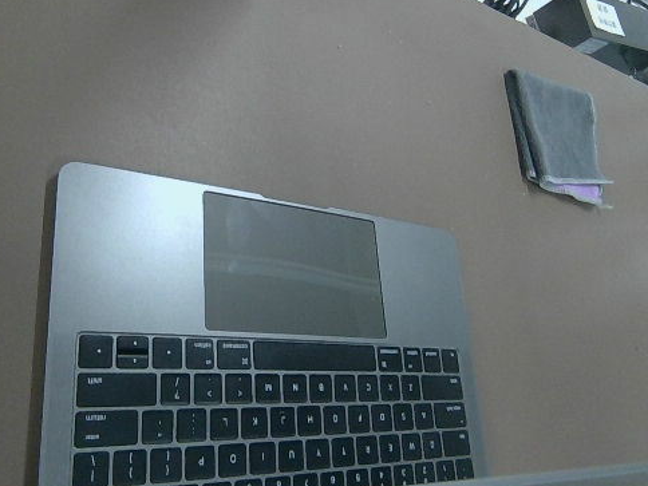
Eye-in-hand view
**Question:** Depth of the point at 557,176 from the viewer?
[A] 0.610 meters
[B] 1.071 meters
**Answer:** [A]

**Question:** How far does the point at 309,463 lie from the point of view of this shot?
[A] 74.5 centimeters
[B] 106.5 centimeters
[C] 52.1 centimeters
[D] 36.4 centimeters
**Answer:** [D]

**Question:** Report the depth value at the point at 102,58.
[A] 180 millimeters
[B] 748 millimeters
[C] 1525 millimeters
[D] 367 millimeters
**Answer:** [D]

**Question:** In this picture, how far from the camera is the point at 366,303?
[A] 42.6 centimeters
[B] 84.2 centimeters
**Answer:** [A]

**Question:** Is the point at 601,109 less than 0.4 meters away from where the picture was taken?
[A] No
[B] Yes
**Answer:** [A]

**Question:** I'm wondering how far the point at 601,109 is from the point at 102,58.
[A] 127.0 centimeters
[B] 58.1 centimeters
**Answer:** [B]

